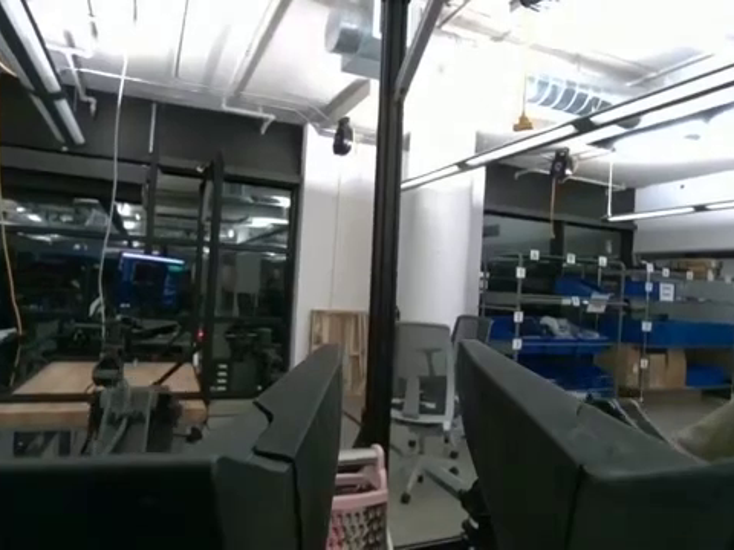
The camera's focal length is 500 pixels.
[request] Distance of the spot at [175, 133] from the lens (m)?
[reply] Approx. 4.71 m
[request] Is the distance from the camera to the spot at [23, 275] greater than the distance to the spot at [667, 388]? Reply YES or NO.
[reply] NO
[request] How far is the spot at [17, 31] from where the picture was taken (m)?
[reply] Approx. 2.22 m
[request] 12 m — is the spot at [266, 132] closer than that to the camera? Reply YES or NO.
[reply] YES
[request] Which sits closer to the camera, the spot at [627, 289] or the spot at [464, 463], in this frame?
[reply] The spot at [464, 463]
